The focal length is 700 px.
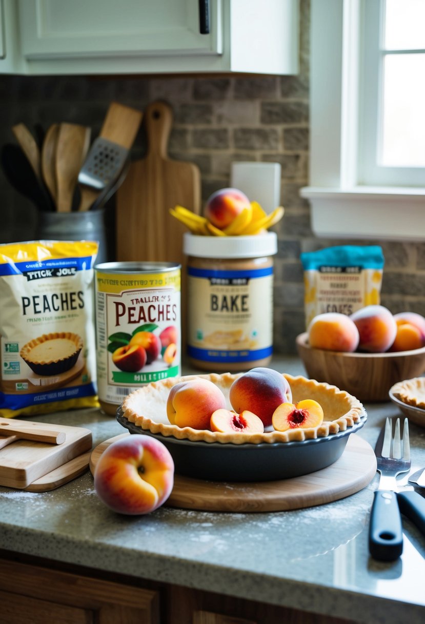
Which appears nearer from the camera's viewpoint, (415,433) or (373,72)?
(415,433)

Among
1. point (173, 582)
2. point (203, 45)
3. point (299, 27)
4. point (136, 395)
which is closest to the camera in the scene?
point (173, 582)

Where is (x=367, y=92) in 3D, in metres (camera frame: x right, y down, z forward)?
(0.33, -0.47, 1.51)

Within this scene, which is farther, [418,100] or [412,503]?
[418,100]

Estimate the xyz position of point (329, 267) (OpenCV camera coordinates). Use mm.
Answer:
(237, -90, 1416)

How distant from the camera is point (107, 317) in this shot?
115cm

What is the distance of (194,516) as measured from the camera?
2.75 feet

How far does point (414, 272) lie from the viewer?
1479mm

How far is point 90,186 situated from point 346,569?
995 millimetres

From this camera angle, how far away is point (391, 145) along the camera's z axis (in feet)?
4.97

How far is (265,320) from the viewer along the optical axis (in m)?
1.44

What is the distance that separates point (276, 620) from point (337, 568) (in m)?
0.13

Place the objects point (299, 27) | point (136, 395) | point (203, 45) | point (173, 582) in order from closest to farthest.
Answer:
point (173, 582) < point (136, 395) < point (203, 45) < point (299, 27)

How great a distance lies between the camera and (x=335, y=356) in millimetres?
1227

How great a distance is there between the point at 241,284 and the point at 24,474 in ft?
2.06

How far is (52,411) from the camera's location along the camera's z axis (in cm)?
123

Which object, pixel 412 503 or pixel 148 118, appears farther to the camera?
pixel 148 118

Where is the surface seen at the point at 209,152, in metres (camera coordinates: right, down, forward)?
(-0.01, -0.36, 1.60)

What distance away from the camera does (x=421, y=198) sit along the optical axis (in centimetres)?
138

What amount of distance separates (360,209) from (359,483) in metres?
0.71

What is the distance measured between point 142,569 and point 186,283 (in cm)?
90

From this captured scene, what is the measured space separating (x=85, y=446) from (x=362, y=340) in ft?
1.72

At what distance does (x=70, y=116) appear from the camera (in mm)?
1695
